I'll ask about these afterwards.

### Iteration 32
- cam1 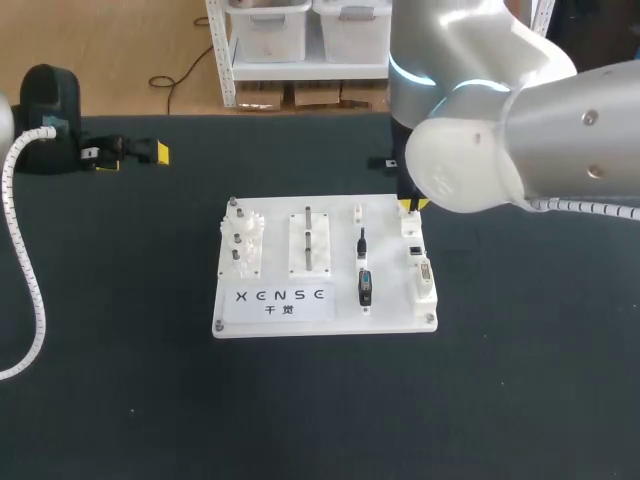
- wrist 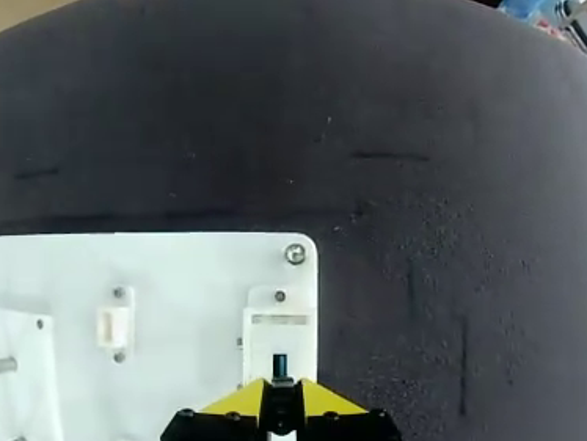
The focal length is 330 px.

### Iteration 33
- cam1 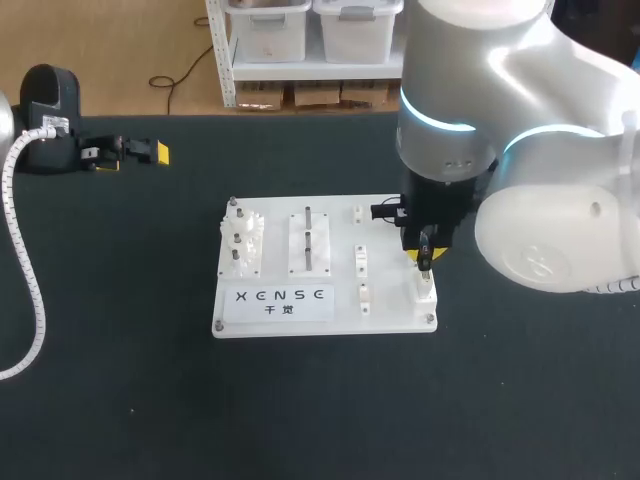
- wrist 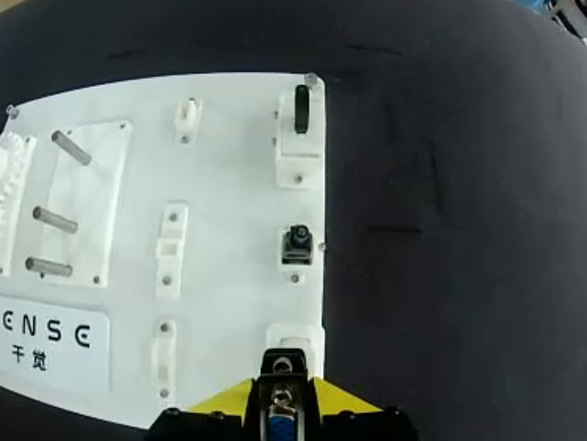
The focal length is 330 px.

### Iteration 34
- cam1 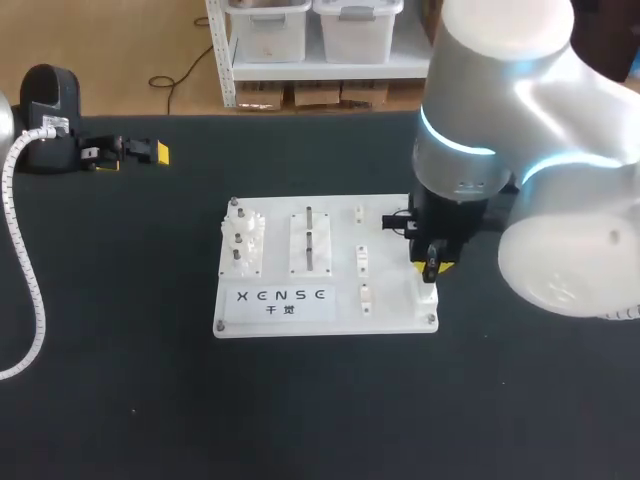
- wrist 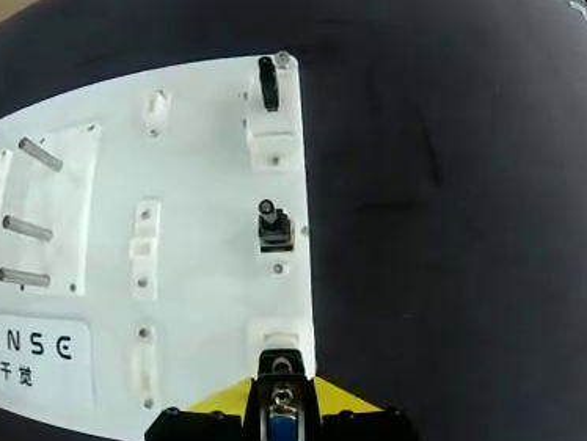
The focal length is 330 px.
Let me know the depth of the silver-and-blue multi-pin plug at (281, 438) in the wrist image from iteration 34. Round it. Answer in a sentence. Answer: The silver-and-blue multi-pin plug at (281, 438) in the wrist image from iteration 34 is at a depth of 8 centimetres.
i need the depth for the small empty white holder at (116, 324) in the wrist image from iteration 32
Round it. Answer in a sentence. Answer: In camera coordinates, the small empty white holder at (116, 324) in the wrist image from iteration 32 has a depth of 13 centimetres.
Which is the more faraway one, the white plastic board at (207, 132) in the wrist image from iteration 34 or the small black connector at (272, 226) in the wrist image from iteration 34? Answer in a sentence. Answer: Of the pair the white plastic board at (207, 132) in the wrist image from iteration 34 and the small black connector at (272, 226) in the wrist image from iteration 34, the one farther out is the white plastic board.
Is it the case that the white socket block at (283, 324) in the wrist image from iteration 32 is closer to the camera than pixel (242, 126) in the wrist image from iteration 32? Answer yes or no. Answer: Yes
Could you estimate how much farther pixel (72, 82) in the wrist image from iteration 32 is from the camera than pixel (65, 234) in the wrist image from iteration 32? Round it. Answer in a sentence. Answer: The range offset of pixel (72, 82) in the wrist image from iteration 32 beyond pixel (65, 234) in the wrist image from iteration 32 is 3 centimetres.
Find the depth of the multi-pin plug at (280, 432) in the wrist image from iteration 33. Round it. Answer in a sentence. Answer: The depth at the multi-pin plug at (280, 432) in the wrist image from iteration 33 is 9 centimetres.
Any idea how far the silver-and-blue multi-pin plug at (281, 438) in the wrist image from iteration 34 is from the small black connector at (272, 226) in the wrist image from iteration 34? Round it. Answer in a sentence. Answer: The distance separating the silver-and-blue multi-pin plug at (281, 438) in the wrist image from iteration 34 and the small black connector at (272, 226) in the wrist image from iteration 34 is roughly 9 centimetres.
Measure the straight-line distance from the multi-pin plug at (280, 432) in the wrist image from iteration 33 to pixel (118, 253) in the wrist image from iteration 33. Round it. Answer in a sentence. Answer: From the multi-pin plug at (280, 432) in the wrist image from iteration 33 to pixel (118, 253) in the wrist image from iteration 33 it is 16 centimetres.
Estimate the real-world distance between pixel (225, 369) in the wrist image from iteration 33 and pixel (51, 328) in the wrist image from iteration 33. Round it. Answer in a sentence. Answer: The straight-line distance between pixel (225, 369) in the wrist image from iteration 33 and pixel (51, 328) in the wrist image from iteration 33 is 13 centimetres.
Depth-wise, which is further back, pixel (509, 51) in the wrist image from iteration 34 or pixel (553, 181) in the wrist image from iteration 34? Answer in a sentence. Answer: Between pixel (553, 181) in the wrist image from iteration 34 and pixel (509, 51) in the wrist image from iteration 34, the one that lies farther from the camera is pixel (509, 51) in the wrist image from iteration 34.
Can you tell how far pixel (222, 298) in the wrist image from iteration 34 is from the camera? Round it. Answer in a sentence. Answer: In camera coordinates, pixel (222, 298) in the wrist image from iteration 34 has a depth of 17 centimetres.
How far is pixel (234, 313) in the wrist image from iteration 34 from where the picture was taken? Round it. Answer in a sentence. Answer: Along the camera's viewing axis, pixel (234, 313) in the wrist image from iteration 34 is 17 centimetres out.
